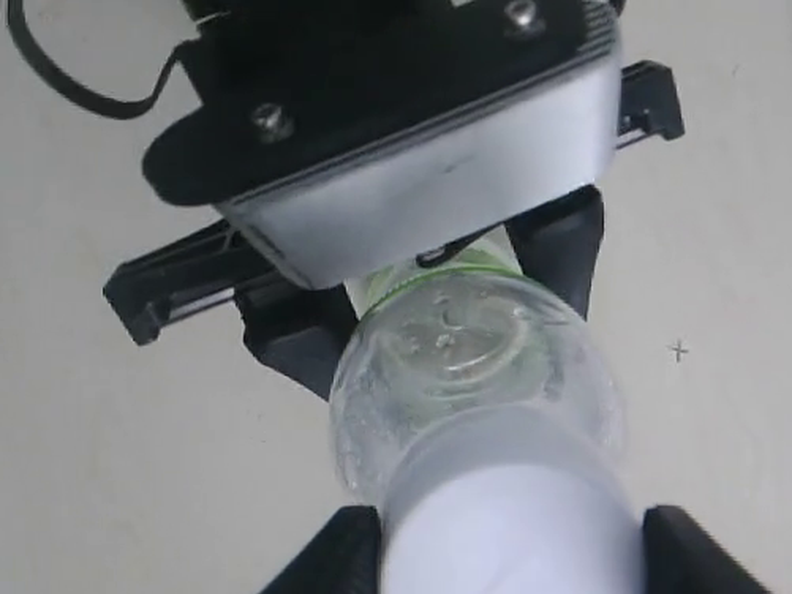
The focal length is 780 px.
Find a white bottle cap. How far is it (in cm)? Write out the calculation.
Position in the image: (490, 530)
Opposite edges: (383, 556), (642, 556)
Span in pixels = 642 - 383 = 259 px
Actual span: about 3.7 cm
Depth = focal length * actual span / span in pixels = 780 * 3.7 / 259 = 11.1 cm
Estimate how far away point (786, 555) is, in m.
0.37
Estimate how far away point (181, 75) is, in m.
0.32
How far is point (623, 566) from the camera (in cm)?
11.2
